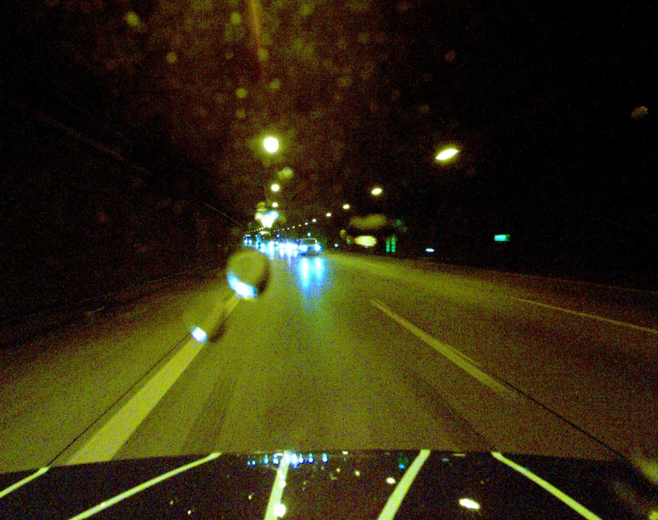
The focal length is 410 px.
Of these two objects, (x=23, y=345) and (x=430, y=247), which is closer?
(x=23, y=345)

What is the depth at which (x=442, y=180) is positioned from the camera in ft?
74.3

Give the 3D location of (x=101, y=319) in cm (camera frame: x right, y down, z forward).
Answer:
(-516, 136, 878)

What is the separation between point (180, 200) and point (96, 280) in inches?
377

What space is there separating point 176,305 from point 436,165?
12424 mm

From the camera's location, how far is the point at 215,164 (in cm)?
1761

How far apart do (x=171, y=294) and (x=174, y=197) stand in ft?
20.8

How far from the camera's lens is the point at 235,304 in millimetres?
11178

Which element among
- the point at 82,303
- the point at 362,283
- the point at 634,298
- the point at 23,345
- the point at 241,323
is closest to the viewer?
the point at 23,345

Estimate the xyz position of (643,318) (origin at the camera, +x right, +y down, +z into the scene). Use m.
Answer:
(6.08, 1.13, 8.62)

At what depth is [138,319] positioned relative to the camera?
30.0 feet

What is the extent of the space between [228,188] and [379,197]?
11.9 meters

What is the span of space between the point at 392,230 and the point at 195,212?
22.5m

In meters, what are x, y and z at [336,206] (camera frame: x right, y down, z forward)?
(0.68, -5.14, 39.42)

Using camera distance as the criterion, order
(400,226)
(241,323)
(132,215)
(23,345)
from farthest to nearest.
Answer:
(400,226)
(132,215)
(241,323)
(23,345)

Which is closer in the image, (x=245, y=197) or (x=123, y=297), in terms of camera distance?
(x=123, y=297)

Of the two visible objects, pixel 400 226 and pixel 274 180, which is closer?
pixel 274 180

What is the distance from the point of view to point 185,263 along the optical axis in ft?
67.7

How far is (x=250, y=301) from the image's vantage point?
11.7 metres

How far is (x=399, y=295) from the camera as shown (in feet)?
40.6

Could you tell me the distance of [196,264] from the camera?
2310cm

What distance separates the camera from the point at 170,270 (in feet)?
58.0

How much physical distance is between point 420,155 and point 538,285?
244 inches
